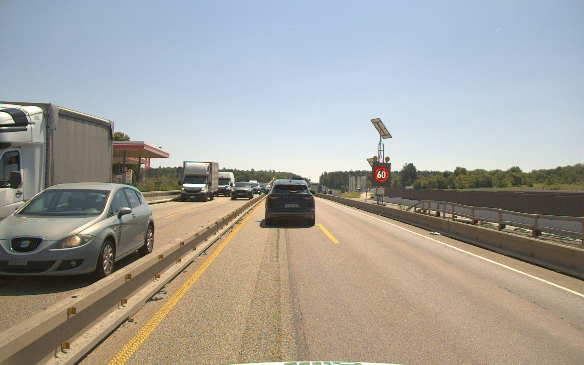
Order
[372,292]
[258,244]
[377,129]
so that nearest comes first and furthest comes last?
[372,292], [258,244], [377,129]

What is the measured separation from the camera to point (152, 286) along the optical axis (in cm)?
652

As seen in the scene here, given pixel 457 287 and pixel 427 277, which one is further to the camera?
pixel 427 277

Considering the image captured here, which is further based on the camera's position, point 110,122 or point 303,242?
point 110,122

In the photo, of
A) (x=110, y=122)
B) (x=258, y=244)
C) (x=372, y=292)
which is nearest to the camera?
(x=372, y=292)

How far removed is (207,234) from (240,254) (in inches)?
62.2

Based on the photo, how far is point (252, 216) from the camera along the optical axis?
22.2 meters

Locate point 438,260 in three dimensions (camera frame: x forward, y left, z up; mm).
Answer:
(9839, -2847, -1549)

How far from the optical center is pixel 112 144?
1561 centimetres

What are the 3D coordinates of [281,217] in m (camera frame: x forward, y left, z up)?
(16.65, 0.52, -1.22)

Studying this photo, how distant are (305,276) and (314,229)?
7986mm

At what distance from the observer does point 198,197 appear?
38803mm

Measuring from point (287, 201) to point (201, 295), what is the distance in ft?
32.6

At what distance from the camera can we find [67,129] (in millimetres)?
12225

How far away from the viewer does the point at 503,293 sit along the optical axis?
6.96m

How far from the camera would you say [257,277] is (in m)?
7.87

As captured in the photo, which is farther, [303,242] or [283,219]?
[283,219]

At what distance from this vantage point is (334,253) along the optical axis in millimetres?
10682

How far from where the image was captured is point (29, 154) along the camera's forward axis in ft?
36.3

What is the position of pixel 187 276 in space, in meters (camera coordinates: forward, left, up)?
(7.92, 1.76, -1.49)

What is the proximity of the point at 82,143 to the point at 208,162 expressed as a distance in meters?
28.1

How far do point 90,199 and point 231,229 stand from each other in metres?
6.25

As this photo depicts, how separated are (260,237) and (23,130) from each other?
6.24 meters
